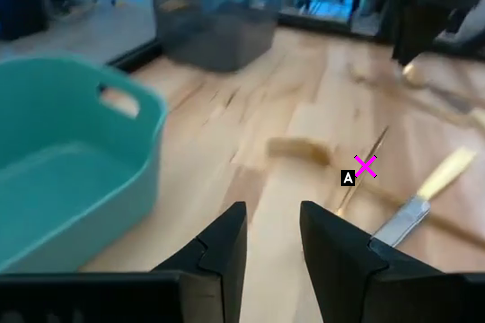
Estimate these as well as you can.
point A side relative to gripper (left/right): right
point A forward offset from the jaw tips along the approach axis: 0.163 metres
